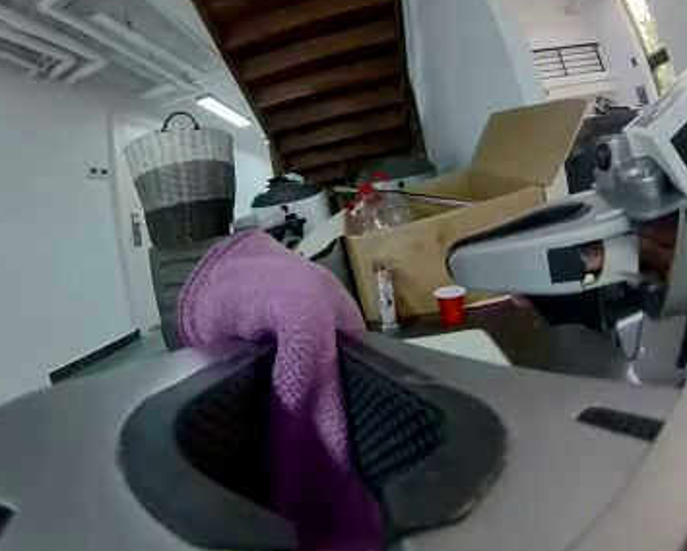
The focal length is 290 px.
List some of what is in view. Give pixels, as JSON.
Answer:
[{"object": "cloth", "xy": [274, 334]}]

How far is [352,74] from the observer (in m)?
1.878

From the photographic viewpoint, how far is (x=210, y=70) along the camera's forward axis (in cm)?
228.7

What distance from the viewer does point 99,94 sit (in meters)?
1.727

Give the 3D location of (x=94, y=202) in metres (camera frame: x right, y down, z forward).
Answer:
(-2.036, -0.480, 1.849)

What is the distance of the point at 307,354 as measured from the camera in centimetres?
9.6

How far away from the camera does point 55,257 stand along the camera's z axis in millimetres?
1526

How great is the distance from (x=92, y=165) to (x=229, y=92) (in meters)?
1.955

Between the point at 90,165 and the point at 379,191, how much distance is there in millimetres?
2369

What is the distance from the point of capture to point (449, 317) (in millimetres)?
746

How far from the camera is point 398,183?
165.4cm

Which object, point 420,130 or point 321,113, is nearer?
point 321,113

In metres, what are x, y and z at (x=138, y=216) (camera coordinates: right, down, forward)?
(-1.948, -0.474, 2.360)

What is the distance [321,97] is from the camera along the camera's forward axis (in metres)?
2.105

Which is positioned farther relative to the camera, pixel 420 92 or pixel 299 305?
pixel 420 92

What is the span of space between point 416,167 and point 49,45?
8.627 feet

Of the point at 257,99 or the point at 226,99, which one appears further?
the point at 226,99

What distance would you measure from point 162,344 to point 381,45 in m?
2.956
